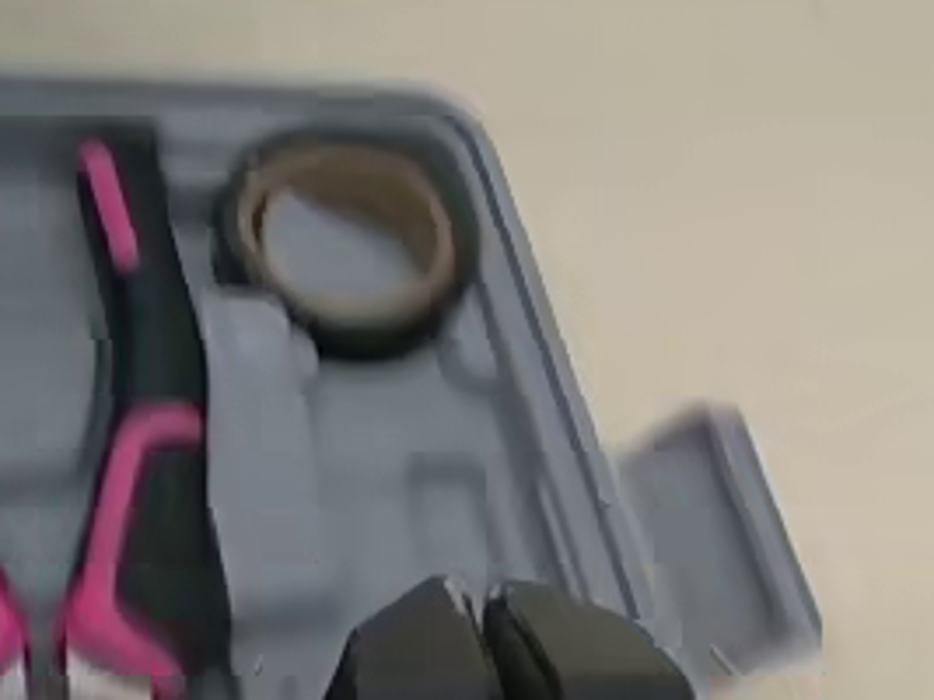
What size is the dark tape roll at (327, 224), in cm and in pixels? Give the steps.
Actual span: about 4.3 cm
Endpoints: (245, 162), (446, 314)
Span in pixels = sqrt((446 - 245)^2 + (314 - 162)^2) = 252 px
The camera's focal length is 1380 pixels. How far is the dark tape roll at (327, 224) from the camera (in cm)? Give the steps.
Distance = focal length * actual span / span in pixels = 1380 * 4.3 / 252 = 23.5 cm
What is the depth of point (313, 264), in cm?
23.1
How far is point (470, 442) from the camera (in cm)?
22.0
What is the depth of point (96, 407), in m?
0.21
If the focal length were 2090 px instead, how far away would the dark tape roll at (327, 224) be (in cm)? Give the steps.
Distance = focal length * actual span / span in pixels = 2090 * 4.3 / 252 = 35.7 cm
